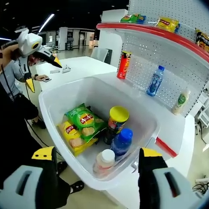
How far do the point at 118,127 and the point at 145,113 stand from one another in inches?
4.55

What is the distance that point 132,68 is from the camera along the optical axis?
673 millimetres

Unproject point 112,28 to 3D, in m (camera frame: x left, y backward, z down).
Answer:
(-0.047, -0.346, -0.388)

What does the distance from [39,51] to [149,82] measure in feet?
2.224

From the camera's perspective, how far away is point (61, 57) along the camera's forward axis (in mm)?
4205

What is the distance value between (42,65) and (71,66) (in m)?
0.611

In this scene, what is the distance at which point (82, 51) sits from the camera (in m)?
5.521

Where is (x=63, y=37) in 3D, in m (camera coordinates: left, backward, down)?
(2.928, -4.987, -5.055)

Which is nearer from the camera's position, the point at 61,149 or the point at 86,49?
the point at 61,149

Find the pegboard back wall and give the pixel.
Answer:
[181,70]

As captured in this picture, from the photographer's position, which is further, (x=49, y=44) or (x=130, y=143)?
(x=49, y=44)

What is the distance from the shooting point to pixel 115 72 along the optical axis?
0.755 metres

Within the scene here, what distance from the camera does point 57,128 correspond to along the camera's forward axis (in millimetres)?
430

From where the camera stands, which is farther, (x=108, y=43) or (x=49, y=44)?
(x=49, y=44)

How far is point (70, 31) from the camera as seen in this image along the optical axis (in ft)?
16.238

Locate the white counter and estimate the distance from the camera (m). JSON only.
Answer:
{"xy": [174, 126], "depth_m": 0.372}

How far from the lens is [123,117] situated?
31.2cm

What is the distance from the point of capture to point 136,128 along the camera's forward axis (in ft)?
1.182

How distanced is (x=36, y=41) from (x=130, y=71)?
677 millimetres
